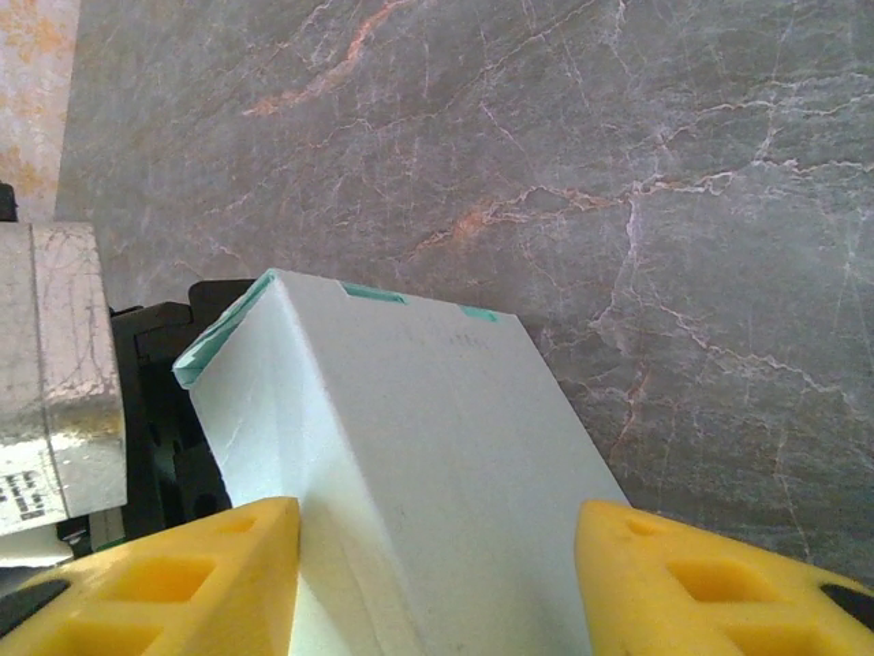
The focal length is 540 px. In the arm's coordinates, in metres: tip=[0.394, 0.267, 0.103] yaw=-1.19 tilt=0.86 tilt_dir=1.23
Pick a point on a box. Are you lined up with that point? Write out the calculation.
Box: pixel (434, 454)
Going straight down, the gripper lands at: (444, 524)
Offset right in the picture ≈ -0.008 m
Offset up in the picture ≈ 0.011 m
Picture right, in the arm's axes = (cos(yaw), sin(yaw)) = (cos(-1.19), sin(-1.19)) = (0.372, -0.928)
Picture up, in the arm's axes = (-sin(yaw), cos(yaw)) = (0.928, 0.372)
Move = offset right × picture right + offset up × picture up = -0.008 × (0.372, -0.928) + 0.011 × (0.928, 0.372) = (0.007, 0.012) m
Goal = tip + move = (0.394, 0.267) + (0.007, 0.012) = (0.401, 0.279) m
Length of the move = √(0.007² + 0.012²) = 0.014 m
Lined up (within 0.02 m)? 0.014 < 0.02, so yes
